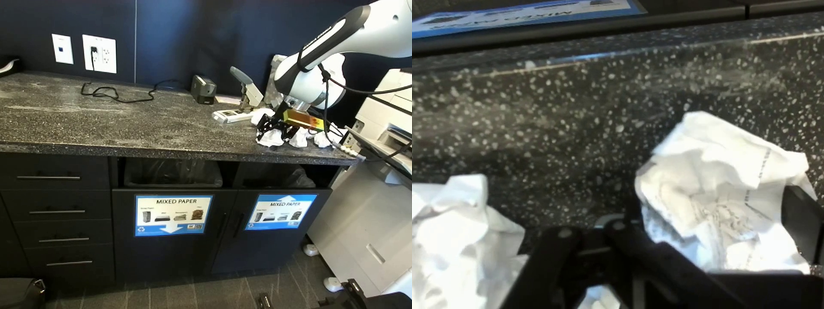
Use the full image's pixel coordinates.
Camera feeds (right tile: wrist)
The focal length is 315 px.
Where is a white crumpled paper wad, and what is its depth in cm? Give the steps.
Position in the image: (721, 185)
Endpoints: (635, 184), (781, 198)
Span in pixels = √((781 - 635)² + (198 - 184)²) = 147 px
Actual span ≈ 7.0 cm
Distance from the camera = focal length · actual span / span in pixels = 315 · 7.0 / 147 = 15.0 cm
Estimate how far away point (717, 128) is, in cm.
14.0
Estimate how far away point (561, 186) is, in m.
0.152
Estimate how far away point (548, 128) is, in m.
0.135
